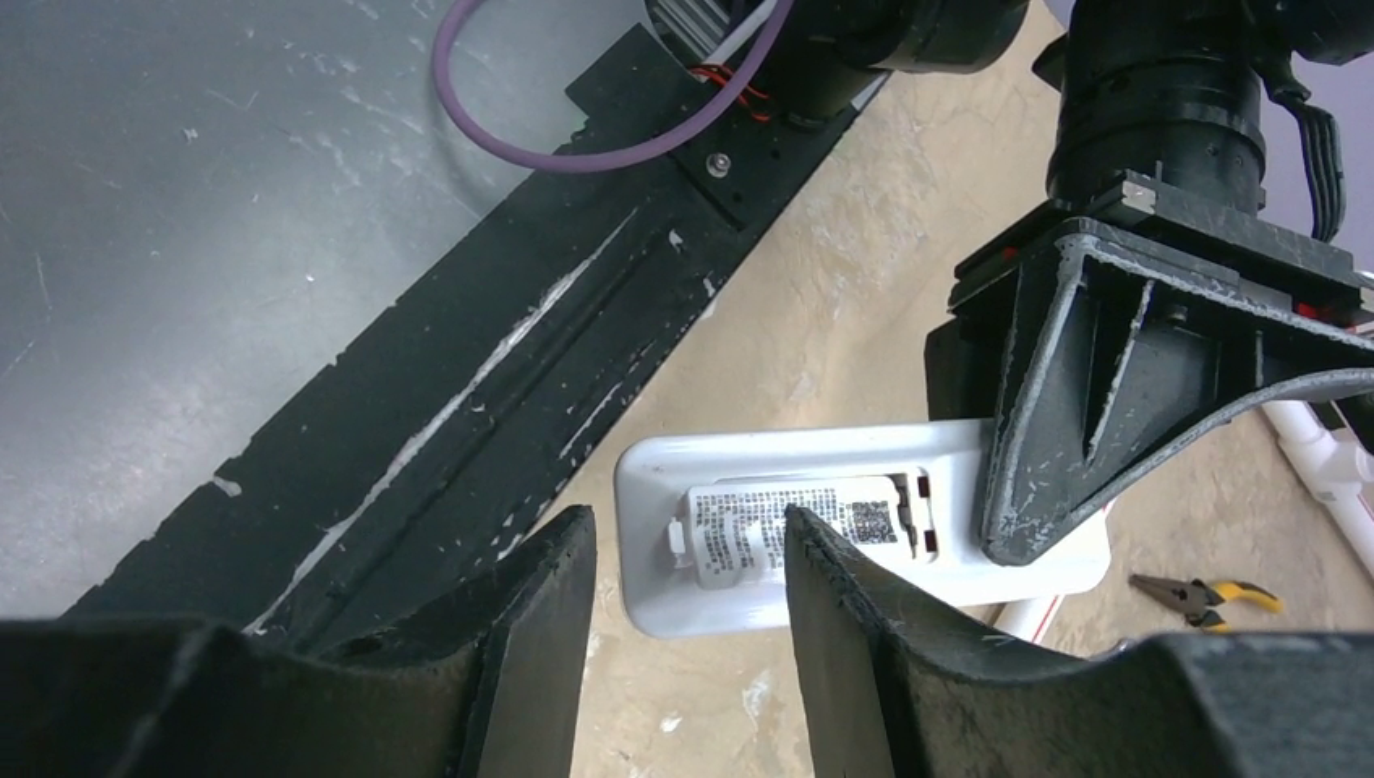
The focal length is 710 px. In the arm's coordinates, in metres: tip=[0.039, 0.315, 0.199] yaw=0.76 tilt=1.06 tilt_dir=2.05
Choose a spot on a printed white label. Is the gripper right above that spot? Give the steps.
Printed white label: at (762, 532)
Spot straight below the gripper: (641, 524)
Error right in the image ≈ 0.025 m
Error up in the image ≈ -0.001 m
Image right, in the arm's axes = (cos(yaw), sin(yaw)) = (cos(0.76), sin(0.76)) = (0.725, 0.689)
Image up, in the arm's axes = (-sin(yaw), cos(yaw)) = (-0.689, 0.725)
Move = error right × image right + error up × image up = 0.025 × (0.725, 0.689) + (-0.001) × (-0.689, 0.725) = (0.019, 0.017) m
New position = tip + move = (0.039, 0.315) + (0.019, 0.017) = (0.058, 0.332) m
Length of the move = √(0.019² + 0.017²) = 0.025 m
Lined up (within 0.02 m)? 0.025 ≥ 0.02, so no
